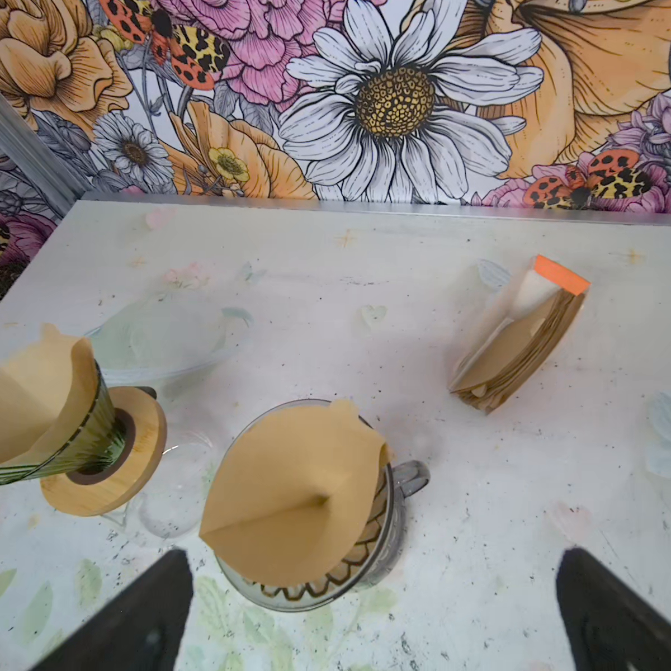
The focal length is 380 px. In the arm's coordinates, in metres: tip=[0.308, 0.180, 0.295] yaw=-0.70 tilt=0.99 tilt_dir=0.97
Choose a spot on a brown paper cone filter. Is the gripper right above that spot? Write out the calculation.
Brown paper cone filter: at (296, 499)
Going straight down, the gripper lands at: (416, 579)
Gap right in the picture ≈ -0.076 m
Gap up in the picture ≈ 0.045 m
Picture right, in the arm's axes = (cos(yaw), sin(yaw)) = (cos(-0.70), sin(-0.70)) = (0.765, -0.644)
Picture up, in the arm's axes = (-sin(yaw), cos(yaw)) = (0.644, 0.765)
Move = gap right × picture right + gap up × picture up = -0.076 × (0.765, -0.644) + 0.045 × (0.644, 0.765) = (-0.029, 0.083) m
Target = tip + move = (0.308, 0.180) + (-0.029, 0.083) = (0.279, 0.263) m
Distance to move = √((-0.029)² + 0.083²) = 0.088 m
Lined up (within 0.02 m)? 0.088 ≥ 0.02, so no
